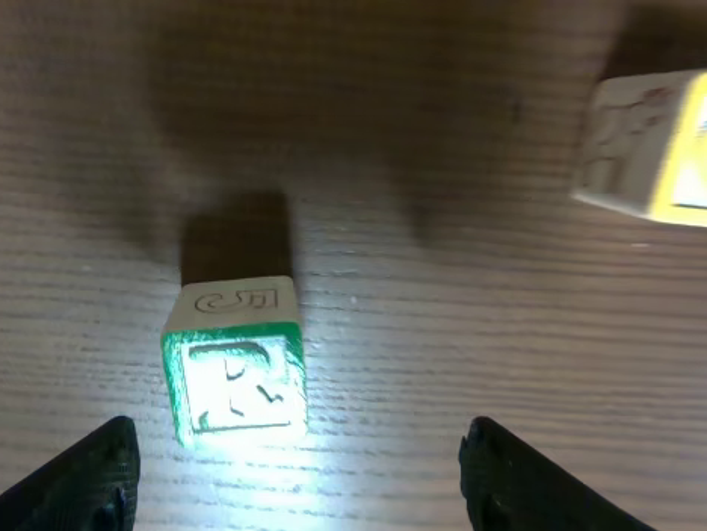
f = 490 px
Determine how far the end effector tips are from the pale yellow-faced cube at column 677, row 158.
9.6 cm
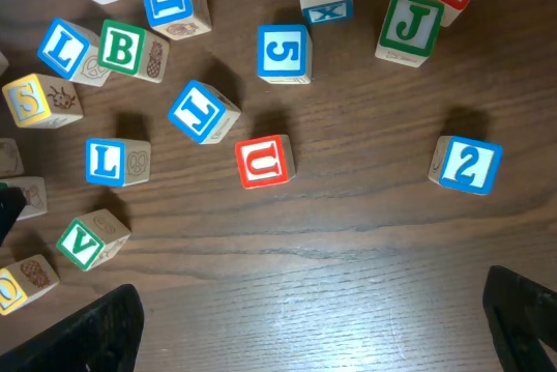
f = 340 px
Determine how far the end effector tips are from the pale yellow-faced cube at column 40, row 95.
24.2 cm
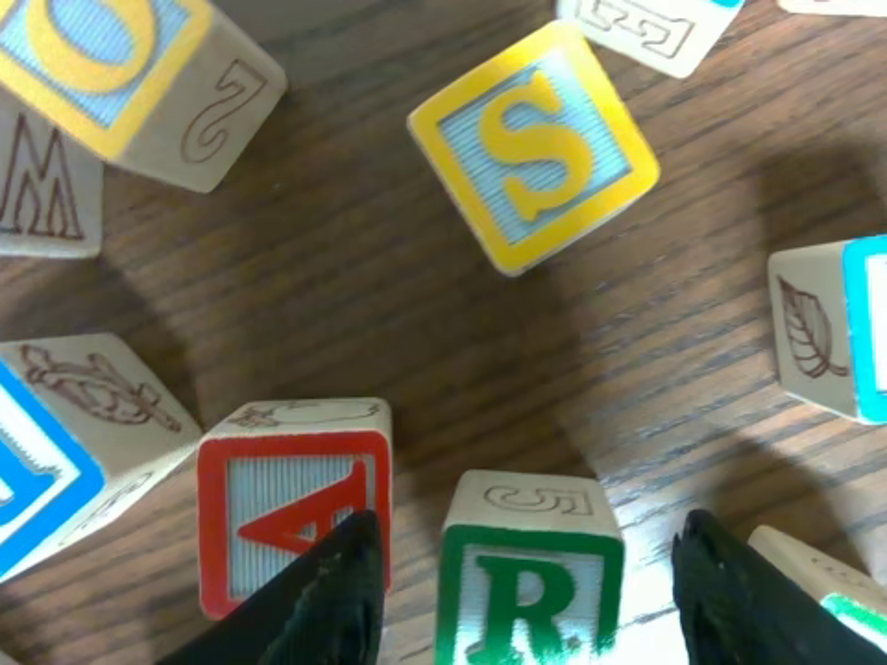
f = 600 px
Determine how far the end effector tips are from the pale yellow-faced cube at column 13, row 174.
10.5 cm
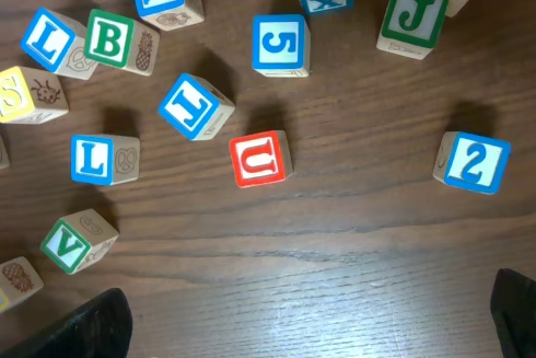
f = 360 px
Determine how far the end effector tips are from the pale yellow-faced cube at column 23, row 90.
24.2 cm
